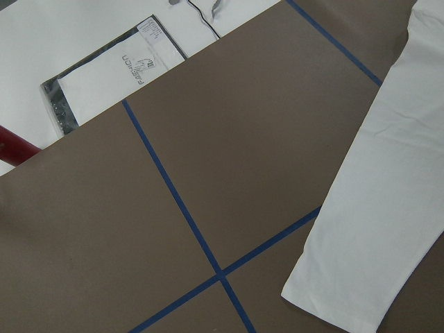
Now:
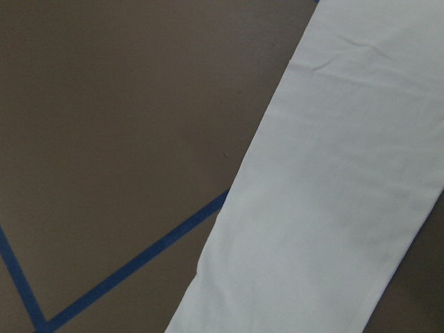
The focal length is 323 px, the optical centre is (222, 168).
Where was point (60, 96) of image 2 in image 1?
[218, 145]
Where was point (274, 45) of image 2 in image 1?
[350, 116]
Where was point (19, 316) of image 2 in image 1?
[206, 267]
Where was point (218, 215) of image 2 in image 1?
[315, 220]
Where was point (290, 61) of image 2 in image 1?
[360, 127]
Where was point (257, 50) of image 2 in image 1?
[339, 119]
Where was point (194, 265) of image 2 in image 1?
[302, 247]
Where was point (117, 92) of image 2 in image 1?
[252, 144]
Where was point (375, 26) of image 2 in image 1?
[419, 105]
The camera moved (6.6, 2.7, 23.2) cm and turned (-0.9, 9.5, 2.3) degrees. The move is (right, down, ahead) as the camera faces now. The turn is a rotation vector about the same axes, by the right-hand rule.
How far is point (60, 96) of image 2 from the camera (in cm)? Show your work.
Match in image 1: (218, 145)
Lens distortion: small
Without the rotation = (218, 145) rotated by (0.9, -9.5, -2.3) degrees = (163, 141)
Shift in x = 163 - 60 = 103 px
Pixels from centre = 163 - 222 = -59 px
Depth = (focal length * move right - pixels from centre * move ahead) / shift = (323 * 6.6 - (-59) * 23.2) / 103 = (2131.8 - (-1368.8)) / 103 = 3500.6 / 103 = 34.0 cm
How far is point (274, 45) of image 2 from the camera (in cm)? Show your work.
Match in image 1: (350, 116)
Lens distortion: small
Without the rotation = (350, 116) rotated by (0.9, -9.5, -2.3) degrees = (289, 110)
Shift in y = 110 - 45 = 65 px
Pixels from centre = 110 - 168 = -58 px
Depth = (focal length * move down - pixels from centre * move ahead) / shift = (323 * 2.7 - (-58) * 23.2) / 65 = (872.1 - (-1345.6)) / 65 = 2217.7 / 65 = 34.1 cm
